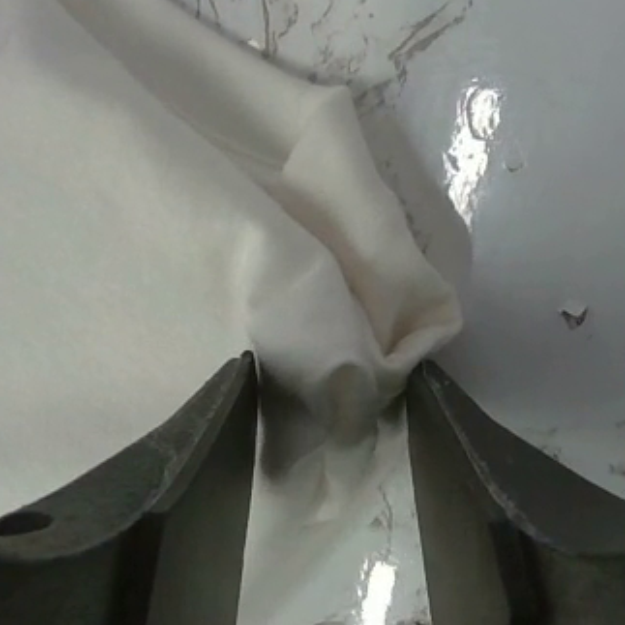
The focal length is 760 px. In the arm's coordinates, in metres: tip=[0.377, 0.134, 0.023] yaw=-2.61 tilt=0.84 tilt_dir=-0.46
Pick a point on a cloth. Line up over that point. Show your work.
Cloth: pixel (24, 200)
Where the gripper would land: (331, 380)
Offset right in the picture ≈ -0.082 m
Offset up in the picture ≈ 0.033 m
Picture right, in the arm's axes = (cos(yaw), sin(yaw)) = (cos(-2.61), sin(-2.61)) = (-0.862, -0.507)
Picture up, in the arm's axes = (-sin(yaw), cos(yaw)) = (0.507, -0.862)
Move = offset right × picture right + offset up × picture up = -0.082 × (-0.862, -0.507) + 0.033 × (0.507, -0.862) = (0.087, 0.013) m
Target = tip + move = (0.377, 0.134) + (0.087, 0.013) = (0.464, 0.147) m
Length of the move = √(0.087² + 0.013²) = 0.088 m
Lined up already (within 0.02 m)? 0.088 ≥ 0.02, so no
